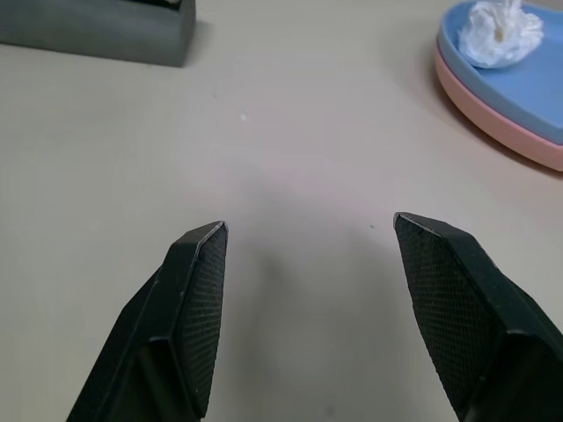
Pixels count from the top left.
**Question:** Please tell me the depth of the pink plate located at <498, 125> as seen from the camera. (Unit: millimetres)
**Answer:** 212mm

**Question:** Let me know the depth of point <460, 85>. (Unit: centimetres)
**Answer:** 22.3cm

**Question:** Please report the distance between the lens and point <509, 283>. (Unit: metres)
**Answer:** 0.063m

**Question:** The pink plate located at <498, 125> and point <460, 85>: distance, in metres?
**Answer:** 0.035m

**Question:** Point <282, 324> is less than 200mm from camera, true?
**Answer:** Yes

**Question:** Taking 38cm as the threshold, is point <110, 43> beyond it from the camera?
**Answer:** No

